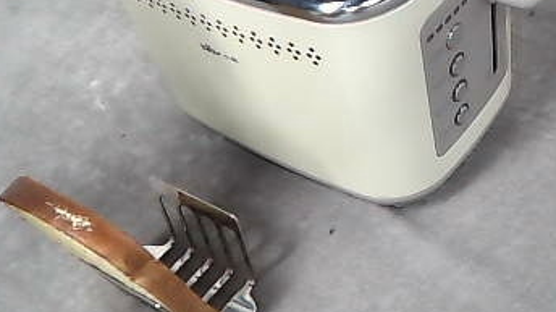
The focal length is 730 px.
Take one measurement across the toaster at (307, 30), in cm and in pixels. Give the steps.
Physical span ≈ 24.5 cm
Opposite edges: (138, 30), (513, 30)
Span in the image = 513 - 138 = 375 px
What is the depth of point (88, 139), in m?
0.619
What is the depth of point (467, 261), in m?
0.463
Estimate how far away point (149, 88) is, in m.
0.637
